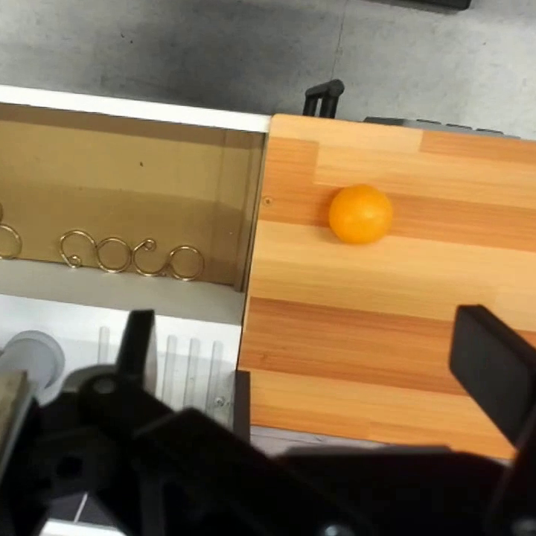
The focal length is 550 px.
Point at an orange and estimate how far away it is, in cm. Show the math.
Position in the image: (359, 215)
Edge pixels: (326, 214), (393, 214)
Size in pixels = 393 - 326 = 67 px
Real size: about 5.0 cm
Depth = focal length * real size / size in pixels = 550 * 5.0 / 67 = 41.0 cm
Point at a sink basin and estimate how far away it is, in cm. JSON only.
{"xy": [76, 163], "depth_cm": 50.5}
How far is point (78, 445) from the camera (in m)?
0.111
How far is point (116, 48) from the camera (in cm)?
102.1
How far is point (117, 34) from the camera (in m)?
1.014
